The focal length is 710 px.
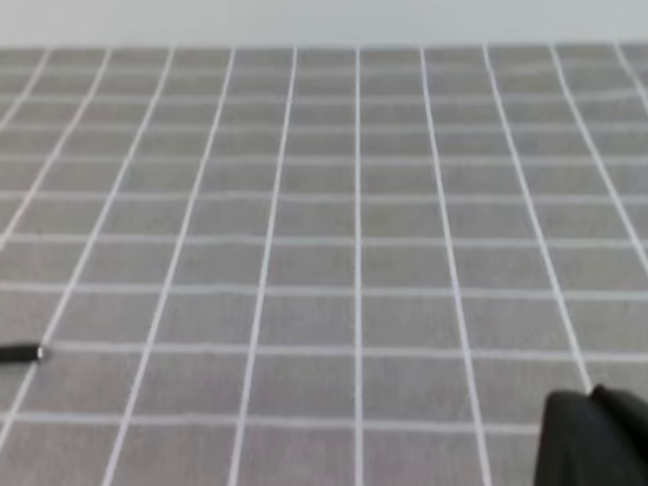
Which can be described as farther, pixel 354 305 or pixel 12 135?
pixel 12 135

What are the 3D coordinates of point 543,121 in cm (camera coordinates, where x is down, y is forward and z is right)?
(-10.6, 63.8, 19.1)

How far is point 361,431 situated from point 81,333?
18.2 cm

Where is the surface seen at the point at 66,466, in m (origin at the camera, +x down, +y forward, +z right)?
(0.111, 0.352, -0.128)

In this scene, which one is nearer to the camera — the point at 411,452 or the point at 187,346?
the point at 411,452

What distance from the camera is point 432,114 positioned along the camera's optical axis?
0.654 metres

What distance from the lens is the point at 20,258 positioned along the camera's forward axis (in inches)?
19.48

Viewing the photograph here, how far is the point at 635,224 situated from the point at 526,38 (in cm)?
32.3

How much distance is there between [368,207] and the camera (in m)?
0.536

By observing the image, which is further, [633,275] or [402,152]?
[402,152]

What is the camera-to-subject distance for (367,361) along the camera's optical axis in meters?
0.407

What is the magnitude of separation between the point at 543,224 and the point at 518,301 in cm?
9.1

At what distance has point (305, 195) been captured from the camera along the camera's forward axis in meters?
0.550

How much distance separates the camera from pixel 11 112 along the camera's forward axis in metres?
0.674

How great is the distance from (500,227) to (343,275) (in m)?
0.122

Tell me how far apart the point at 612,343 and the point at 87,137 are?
45.9 cm

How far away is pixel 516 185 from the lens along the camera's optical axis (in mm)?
555

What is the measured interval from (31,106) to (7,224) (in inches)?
7.83

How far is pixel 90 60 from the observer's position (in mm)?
771

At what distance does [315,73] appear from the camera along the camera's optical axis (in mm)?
734

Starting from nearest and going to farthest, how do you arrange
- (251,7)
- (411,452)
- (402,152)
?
(411,452), (402,152), (251,7)

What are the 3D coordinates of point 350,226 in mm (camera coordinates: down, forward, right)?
(-12, 516, 19)

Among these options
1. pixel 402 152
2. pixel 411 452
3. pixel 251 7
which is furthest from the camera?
pixel 251 7
